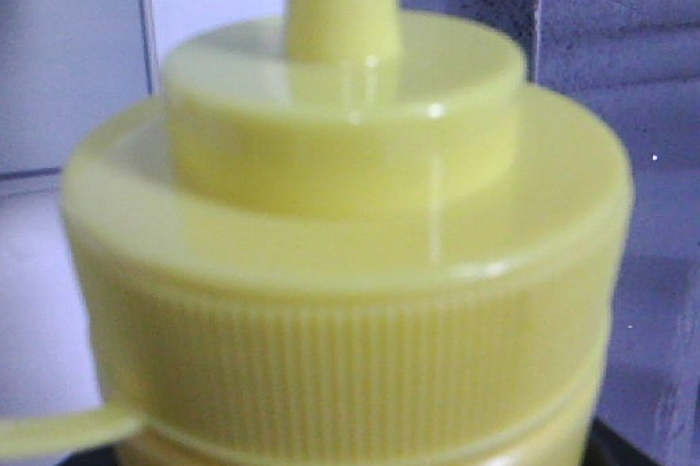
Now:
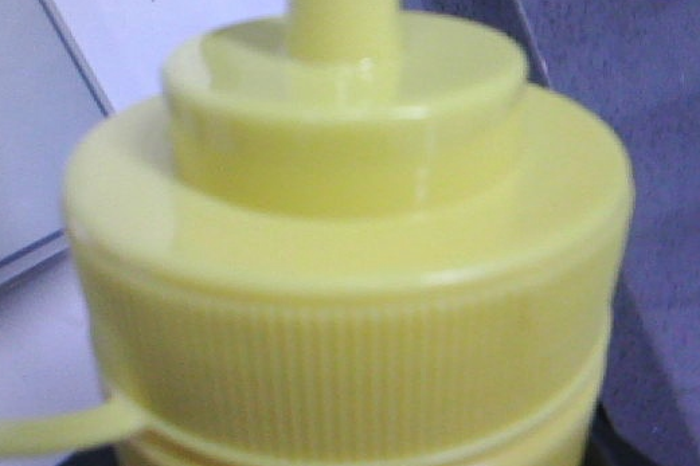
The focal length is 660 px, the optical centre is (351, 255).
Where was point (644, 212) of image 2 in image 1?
hidden
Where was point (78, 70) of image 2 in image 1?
[142, 25]
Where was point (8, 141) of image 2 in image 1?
[53, 64]
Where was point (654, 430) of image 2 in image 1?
out of view
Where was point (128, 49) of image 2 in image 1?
[178, 18]
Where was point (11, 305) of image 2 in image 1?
out of view
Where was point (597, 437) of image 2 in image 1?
on the gripper
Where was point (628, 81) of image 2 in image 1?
hidden
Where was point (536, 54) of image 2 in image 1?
hidden
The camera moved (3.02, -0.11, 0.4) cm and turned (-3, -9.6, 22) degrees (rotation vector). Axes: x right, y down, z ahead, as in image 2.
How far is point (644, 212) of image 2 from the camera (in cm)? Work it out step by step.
Match in image 1: hidden, so can't triangulate
Depth ~ 33.3 cm
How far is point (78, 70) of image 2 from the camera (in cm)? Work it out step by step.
Match in image 1: (142, 25)
Lens distortion: small
Corrected for the turn = (142, 25) rotated by (3, 9.6, -22) degrees = (180, 71)
Disparity in x = 180 - 78 = 102 px
Pixels from centre = 180 - 351 = -171 px
Depth = (focal length * move right - pixels from centre * move ahead) / disparity = (660 * 3.02 - (-171) * 0.4) / 102 = (1993.2 - (-68.4)) / 102 = 2061.6 / 102 = 20.2 cm
